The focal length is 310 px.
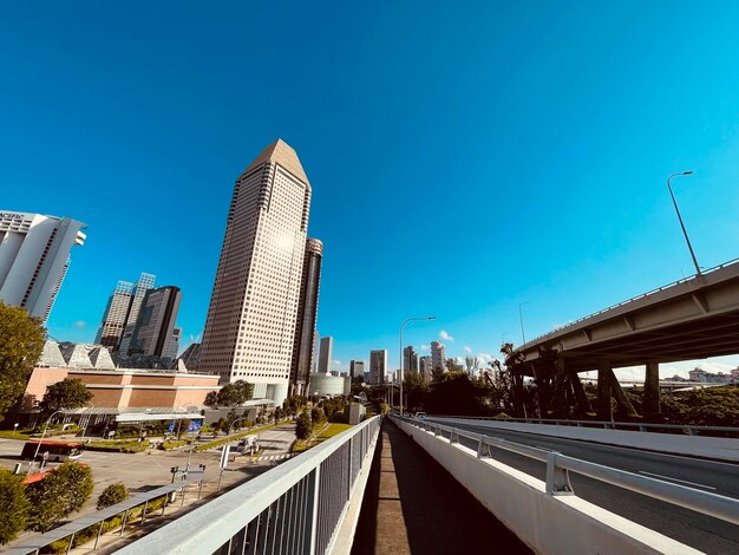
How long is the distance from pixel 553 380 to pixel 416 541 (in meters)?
41.6

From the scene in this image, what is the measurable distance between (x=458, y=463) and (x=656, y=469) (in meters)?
6.15

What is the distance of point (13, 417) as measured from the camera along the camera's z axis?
53.2 m

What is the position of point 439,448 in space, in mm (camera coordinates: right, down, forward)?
(2196, 5334, 9727)

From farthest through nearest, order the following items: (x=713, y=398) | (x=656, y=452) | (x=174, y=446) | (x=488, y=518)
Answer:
(x=174, y=446) → (x=713, y=398) → (x=656, y=452) → (x=488, y=518)

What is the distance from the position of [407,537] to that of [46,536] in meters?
21.1

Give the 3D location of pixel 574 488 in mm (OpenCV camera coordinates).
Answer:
(4033, 4149, 6125)

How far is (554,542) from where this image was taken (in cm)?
344

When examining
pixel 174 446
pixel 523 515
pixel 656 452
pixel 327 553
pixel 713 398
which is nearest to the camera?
pixel 327 553

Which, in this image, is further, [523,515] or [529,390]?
[529,390]

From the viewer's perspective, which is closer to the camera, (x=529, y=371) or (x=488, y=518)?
(x=488, y=518)

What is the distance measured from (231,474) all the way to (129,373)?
46982 mm

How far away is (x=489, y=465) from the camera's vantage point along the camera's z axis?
5.33m

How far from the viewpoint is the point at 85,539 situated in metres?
20.0

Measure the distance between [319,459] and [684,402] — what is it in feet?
235

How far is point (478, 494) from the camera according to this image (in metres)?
5.91

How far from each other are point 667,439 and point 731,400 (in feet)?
142

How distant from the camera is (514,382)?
154 ft

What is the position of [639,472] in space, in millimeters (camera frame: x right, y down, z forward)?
(6849, 4961, 7898)

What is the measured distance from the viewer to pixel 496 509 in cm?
504

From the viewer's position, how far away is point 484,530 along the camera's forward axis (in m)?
4.71

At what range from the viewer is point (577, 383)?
151 feet

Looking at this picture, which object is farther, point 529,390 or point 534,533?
point 529,390
